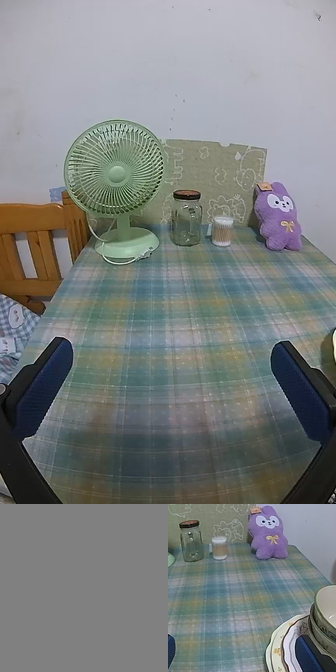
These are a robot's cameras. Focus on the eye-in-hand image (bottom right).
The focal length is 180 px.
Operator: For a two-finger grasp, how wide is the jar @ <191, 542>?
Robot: 74 millimetres or so.
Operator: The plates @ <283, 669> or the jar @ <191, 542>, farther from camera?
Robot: The farther one is the jar.
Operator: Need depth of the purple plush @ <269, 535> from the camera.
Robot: Looks like 608 millimetres.
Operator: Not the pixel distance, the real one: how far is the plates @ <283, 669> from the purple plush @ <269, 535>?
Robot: Somewhere around 488 millimetres.
